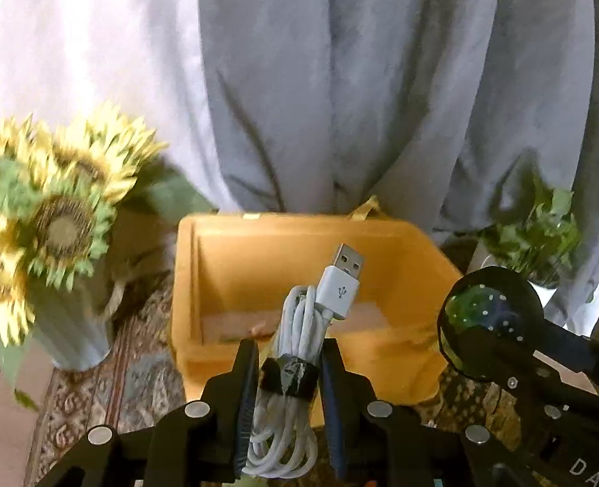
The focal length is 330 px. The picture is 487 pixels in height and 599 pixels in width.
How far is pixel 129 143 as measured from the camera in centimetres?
24.2

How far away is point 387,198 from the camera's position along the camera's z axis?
406 mm

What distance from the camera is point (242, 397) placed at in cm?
8.2

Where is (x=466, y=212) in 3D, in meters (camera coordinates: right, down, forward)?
(0.282, -0.056, 0.496)

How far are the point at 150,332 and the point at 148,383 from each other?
0.256ft

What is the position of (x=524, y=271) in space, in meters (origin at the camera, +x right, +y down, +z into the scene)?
(0.285, 0.030, 0.338)

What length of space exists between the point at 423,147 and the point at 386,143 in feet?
0.178

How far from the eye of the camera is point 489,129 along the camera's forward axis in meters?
0.390

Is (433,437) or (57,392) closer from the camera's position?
(433,437)

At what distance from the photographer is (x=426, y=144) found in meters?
0.345

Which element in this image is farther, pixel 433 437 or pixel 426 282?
pixel 426 282

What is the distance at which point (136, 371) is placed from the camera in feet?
1.024

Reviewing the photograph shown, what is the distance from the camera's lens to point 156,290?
432mm

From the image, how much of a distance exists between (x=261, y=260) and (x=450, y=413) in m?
0.303

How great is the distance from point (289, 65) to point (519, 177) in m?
0.363

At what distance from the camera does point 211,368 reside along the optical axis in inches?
7.83

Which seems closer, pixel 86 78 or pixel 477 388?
pixel 86 78

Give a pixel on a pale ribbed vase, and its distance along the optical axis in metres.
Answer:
[73,328], 0.250 metres
